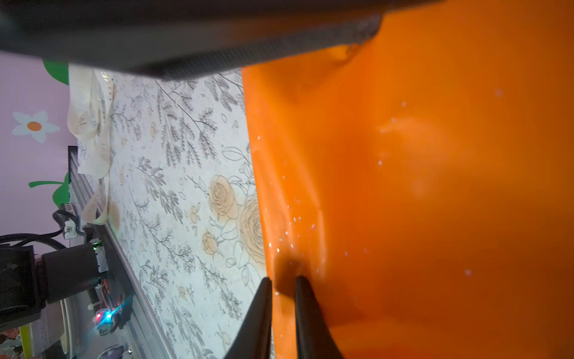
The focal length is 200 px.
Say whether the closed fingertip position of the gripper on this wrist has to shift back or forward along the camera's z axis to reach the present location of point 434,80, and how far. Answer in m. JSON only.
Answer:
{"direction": "back", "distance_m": 0.036}

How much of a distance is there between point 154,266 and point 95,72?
0.953ft

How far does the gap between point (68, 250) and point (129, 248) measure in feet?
0.349

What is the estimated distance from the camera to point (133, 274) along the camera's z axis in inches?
10.38

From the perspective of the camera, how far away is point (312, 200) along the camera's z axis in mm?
85

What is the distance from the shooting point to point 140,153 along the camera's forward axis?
22.6 centimetres

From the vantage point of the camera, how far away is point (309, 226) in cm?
8.6

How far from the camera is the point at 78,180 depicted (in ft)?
1.429

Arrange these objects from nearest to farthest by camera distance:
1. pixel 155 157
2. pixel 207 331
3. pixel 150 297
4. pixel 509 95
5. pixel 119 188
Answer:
pixel 509 95 → pixel 207 331 → pixel 155 157 → pixel 150 297 → pixel 119 188

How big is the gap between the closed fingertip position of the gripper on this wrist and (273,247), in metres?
0.018

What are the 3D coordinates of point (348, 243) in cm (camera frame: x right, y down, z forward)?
(2.6, 2.5, 8.0)

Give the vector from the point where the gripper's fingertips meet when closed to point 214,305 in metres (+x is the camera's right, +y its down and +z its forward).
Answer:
(-0.052, 0.045, 0.062)

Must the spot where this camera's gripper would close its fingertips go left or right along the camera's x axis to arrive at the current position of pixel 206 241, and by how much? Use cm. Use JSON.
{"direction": "left", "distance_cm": 5.9}

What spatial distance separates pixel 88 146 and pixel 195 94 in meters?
0.355

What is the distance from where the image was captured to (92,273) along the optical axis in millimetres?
291

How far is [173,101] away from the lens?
0.175m

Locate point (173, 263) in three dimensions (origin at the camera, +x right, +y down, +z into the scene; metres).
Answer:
(-0.106, 0.080, 0.194)

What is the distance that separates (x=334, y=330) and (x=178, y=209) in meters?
0.156

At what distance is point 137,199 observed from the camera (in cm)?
23.8

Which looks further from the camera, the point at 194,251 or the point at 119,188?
the point at 119,188

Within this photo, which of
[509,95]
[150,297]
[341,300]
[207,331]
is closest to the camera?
[509,95]

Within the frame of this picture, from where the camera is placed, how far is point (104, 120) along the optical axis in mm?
298

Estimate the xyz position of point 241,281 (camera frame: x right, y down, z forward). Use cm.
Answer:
(-2.8, 6.7, 13.6)

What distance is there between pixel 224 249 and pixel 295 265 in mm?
73

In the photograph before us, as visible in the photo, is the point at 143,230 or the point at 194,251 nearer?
the point at 194,251

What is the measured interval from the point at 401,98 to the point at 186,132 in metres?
0.155

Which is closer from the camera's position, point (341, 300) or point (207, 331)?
point (341, 300)
